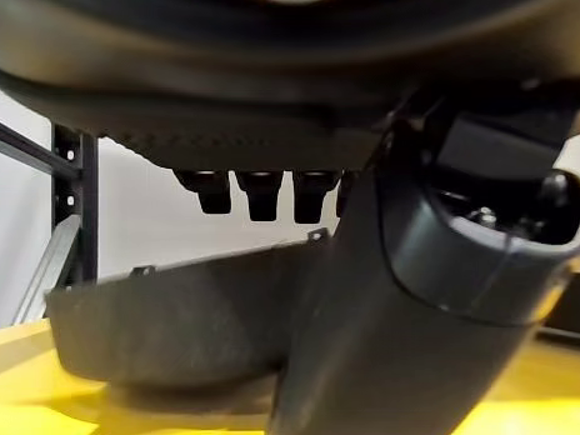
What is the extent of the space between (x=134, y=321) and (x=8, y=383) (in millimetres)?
78

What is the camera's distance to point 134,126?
2.65 inches

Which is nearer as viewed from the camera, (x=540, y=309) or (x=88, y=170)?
(x=540, y=309)

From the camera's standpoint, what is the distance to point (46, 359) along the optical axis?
0.588 feet

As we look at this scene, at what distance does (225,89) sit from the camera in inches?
2.26

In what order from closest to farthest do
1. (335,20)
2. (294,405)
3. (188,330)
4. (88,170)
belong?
(335,20) < (294,405) < (188,330) < (88,170)

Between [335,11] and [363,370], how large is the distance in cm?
5.7

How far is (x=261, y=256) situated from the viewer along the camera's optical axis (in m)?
0.105

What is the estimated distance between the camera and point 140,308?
125 millimetres

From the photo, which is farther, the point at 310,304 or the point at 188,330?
the point at 188,330

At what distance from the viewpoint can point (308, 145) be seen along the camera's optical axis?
7.5 centimetres

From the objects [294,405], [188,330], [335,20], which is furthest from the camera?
[188,330]

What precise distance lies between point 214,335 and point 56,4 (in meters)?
0.091

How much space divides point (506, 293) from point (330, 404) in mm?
39

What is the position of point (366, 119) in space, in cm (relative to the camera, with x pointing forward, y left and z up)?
(6.4, -1.3, 1.6)

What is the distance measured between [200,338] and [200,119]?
3.04 inches

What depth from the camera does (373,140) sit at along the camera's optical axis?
0.070m

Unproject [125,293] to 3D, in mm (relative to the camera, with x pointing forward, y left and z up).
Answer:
(125, 55, -25)

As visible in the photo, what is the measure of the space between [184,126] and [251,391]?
0.320ft

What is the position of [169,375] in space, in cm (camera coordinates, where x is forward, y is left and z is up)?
(12.8, 4.2, -5.5)

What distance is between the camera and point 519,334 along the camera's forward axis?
0.061m

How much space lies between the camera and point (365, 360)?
0.066 meters
